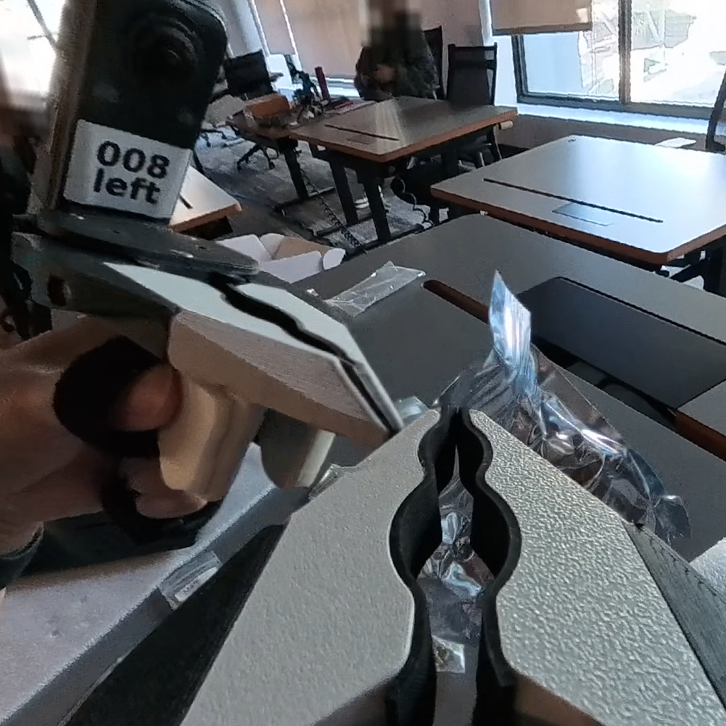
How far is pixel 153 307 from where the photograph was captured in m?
0.169

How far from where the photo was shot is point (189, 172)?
3.385 meters

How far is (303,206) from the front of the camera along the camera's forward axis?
530.4 centimetres

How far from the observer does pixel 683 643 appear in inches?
2.50

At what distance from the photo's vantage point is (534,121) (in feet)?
15.745

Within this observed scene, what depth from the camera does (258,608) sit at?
80 millimetres

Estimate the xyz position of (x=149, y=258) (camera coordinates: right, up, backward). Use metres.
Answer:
(-0.065, 0.030, -0.213)

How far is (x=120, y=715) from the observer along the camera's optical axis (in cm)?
6.7

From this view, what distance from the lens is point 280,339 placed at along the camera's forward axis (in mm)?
164

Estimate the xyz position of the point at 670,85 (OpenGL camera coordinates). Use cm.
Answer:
(204.8, 177.4, -388.2)

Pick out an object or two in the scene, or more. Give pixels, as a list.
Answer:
- small clear bag (371, 286)
- white box (288, 248)
